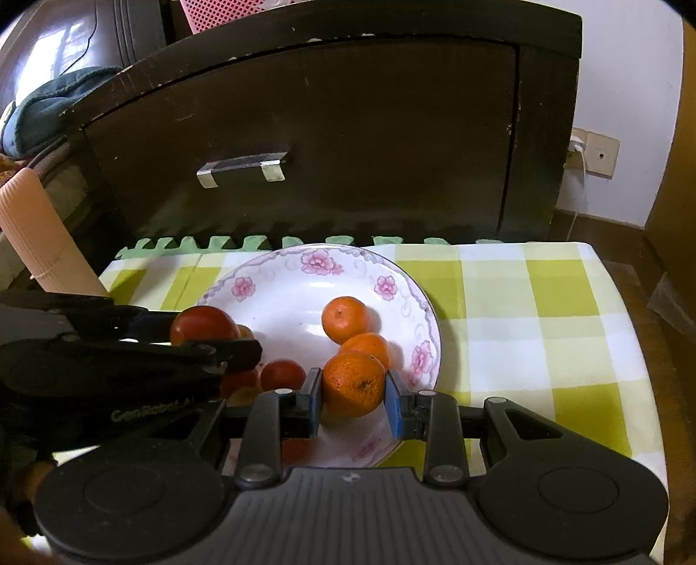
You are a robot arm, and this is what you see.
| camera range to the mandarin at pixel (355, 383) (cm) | 13.3 |
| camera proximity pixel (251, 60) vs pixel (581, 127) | pixel (251, 60) |
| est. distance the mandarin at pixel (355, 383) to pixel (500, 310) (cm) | 14.5 |
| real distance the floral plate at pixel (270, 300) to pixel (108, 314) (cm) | 13.3 |
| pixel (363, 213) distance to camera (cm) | 28.6 |
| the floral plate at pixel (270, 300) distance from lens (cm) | 25.4 |
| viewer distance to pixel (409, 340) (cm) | 20.3 |
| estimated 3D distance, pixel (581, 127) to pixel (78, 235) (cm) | 90.3 |
